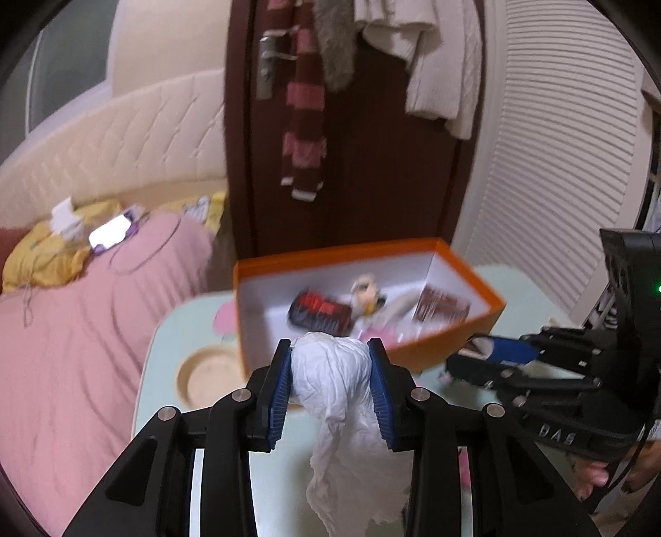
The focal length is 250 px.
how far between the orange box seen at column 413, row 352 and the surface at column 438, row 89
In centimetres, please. Measured in 3D, the distance from the orange box seen at column 413, row 352 to the surface at column 438, row 89 is 69.5 cm.
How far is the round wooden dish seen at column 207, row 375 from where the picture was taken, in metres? The estimated depth of the round wooden dish seen at column 207, row 375 from the camera is 0.213 m.
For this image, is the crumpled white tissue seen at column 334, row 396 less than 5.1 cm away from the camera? No.
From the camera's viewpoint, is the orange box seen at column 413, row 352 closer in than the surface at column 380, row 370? No.
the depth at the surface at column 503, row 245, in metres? The range from the camera to the surface at column 503, row 245 is 0.661 m.
